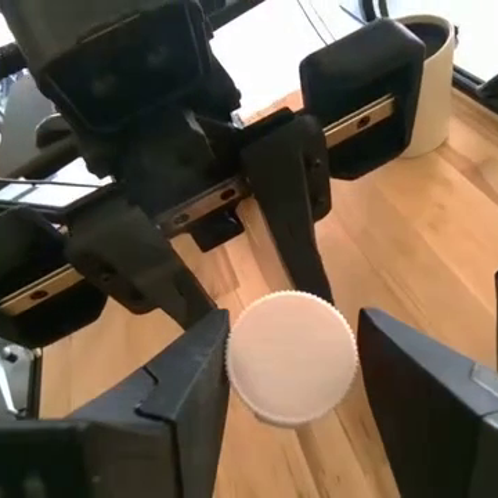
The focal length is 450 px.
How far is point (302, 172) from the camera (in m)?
0.157
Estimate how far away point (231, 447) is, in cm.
45.4
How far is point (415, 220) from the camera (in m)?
0.537
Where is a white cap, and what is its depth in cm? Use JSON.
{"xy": [292, 353], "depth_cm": 9.4}
